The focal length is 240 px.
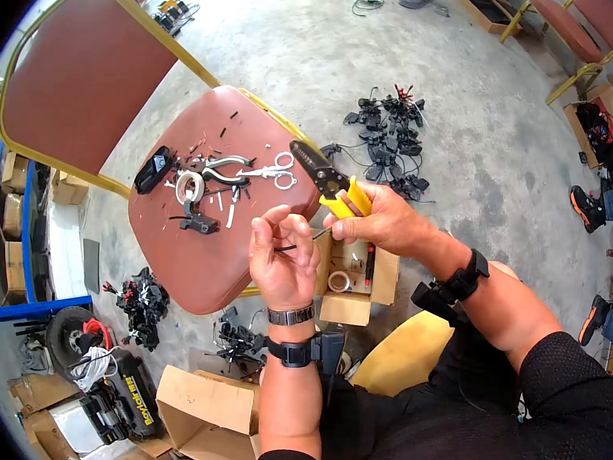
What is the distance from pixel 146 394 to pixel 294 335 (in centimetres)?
129.9

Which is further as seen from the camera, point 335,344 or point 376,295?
point 376,295

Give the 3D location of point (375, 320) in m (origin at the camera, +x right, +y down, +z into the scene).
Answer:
(0.227, 0.301, 0.752)

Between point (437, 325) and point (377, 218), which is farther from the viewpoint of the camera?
point (437, 325)

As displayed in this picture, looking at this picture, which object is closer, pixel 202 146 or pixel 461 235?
pixel 202 146

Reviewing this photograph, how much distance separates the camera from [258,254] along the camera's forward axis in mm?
268

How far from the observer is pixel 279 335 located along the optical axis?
292mm

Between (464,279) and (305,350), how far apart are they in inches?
8.60

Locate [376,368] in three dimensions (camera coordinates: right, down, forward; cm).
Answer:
(15.8, 32.5, 48.7)

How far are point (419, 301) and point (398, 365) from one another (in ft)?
0.910

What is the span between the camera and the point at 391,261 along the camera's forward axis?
2.076 feet

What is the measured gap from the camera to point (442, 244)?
25.3cm

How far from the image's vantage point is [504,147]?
0.682 meters

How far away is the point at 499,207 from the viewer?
687 millimetres

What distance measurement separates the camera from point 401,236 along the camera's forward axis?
0.854 ft

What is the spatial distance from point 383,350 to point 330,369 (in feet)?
0.941

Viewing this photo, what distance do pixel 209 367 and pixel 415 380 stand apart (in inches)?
34.13

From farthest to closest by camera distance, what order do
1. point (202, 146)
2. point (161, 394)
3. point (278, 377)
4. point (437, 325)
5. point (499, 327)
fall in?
point (161, 394) → point (437, 325) → point (202, 146) → point (278, 377) → point (499, 327)

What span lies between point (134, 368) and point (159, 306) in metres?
0.444

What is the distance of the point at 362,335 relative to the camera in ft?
2.503

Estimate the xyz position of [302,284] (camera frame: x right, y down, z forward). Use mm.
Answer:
(-5, 68, 299)

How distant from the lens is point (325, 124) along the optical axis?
2.744 feet

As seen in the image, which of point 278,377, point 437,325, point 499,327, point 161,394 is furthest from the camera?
point 161,394
